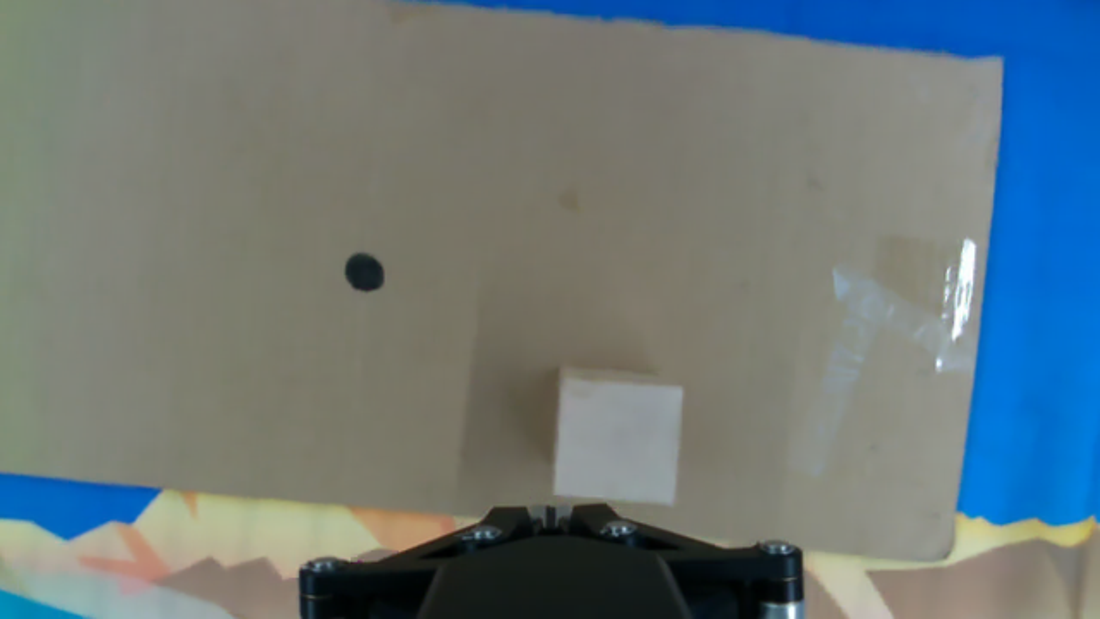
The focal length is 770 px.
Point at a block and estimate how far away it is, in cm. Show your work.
Location: (616, 453)
Opposite edges: (557, 432), (679, 441)
Size in the image = sqrt((679 - 557)^2 + (441 - 432)^2) = 122 px
True size: about 6.0 cm
Distance = focal length * true size / size in the image = 770 * 6.0 / 122 = 37.9 cm
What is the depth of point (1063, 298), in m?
0.45
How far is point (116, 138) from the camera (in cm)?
43.6
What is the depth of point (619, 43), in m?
0.44
